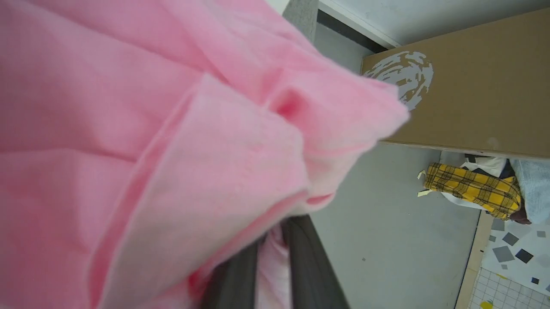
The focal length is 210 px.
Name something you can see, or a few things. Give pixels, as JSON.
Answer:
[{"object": "garment", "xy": [151, 128]}, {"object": "yellow plaid cloth", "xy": [472, 192]}, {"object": "brown cardboard box", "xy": [464, 85]}]

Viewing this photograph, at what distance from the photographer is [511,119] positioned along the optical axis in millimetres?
315
